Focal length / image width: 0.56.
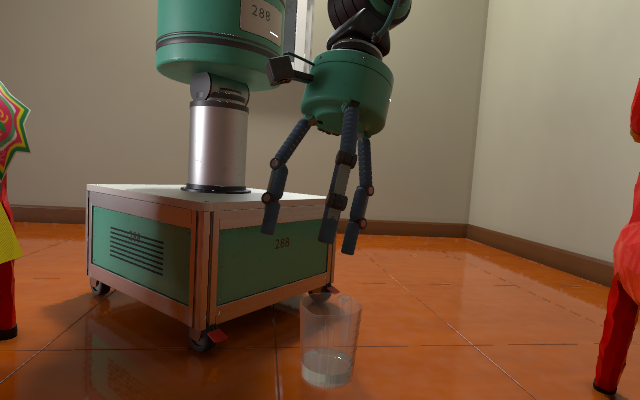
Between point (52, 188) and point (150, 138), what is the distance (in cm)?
62.6

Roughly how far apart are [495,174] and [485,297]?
124.8 cm

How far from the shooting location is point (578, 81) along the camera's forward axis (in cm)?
170.7

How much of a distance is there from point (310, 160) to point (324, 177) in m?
0.142

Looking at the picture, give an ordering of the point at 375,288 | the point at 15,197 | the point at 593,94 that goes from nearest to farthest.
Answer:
the point at 375,288 → the point at 593,94 → the point at 15,197

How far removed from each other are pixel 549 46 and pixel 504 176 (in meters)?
0.721

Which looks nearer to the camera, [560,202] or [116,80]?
[560,202]

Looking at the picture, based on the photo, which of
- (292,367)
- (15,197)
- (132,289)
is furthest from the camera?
(15,197)

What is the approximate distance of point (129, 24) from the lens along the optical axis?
213.7cm

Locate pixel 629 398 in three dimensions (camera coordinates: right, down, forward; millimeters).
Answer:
(590, 378, 703)

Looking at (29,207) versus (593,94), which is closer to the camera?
(593,94)

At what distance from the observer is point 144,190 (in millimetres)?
933

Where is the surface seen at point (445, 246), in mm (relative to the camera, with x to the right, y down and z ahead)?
(744, 276, 2185)

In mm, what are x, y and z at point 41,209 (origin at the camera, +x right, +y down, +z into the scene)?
(-1615, 55, 2137)

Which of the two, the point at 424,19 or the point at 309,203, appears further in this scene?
the point at 424,19

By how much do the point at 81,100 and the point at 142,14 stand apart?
0.612m

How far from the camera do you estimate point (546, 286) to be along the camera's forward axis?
1.450m

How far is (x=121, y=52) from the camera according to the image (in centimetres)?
214.3

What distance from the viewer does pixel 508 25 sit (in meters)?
2.232

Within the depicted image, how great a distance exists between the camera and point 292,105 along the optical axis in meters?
2.313

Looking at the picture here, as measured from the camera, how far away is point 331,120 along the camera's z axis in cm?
42.1

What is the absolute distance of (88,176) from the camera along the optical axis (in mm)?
2172

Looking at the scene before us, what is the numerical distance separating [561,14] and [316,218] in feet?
5.725
